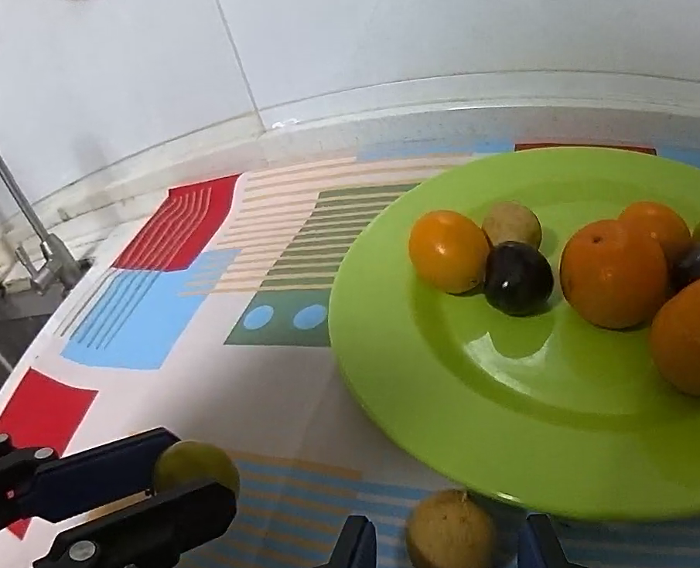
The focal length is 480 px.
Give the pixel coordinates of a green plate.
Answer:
(517,440)

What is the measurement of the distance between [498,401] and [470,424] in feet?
0.051

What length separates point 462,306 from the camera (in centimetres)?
19.1

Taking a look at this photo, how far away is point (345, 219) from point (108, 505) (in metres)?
0.202

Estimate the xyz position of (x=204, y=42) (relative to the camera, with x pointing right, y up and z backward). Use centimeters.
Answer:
(-11.8, 19.0, -32.5)

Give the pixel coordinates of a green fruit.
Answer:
(199, 464)

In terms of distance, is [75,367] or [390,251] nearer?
[390,251]

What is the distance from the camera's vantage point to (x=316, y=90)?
12.88 inches

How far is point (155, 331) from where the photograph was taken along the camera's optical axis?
0.269 m

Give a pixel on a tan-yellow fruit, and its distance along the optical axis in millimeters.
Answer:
(451,537), 103 millimeters

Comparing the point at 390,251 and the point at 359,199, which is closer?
the point at 390,251

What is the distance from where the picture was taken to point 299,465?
0.532 feet

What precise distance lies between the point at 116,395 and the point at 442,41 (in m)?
0.279

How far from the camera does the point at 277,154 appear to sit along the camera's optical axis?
35.5 cm

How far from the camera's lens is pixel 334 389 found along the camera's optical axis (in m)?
0.185

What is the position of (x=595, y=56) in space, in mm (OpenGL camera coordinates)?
(135, 147, -238)

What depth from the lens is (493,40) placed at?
0.851 ft

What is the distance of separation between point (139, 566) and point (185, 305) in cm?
19.8

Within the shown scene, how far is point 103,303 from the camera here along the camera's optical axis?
31.2cm

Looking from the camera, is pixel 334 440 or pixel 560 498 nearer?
pixel 560 498
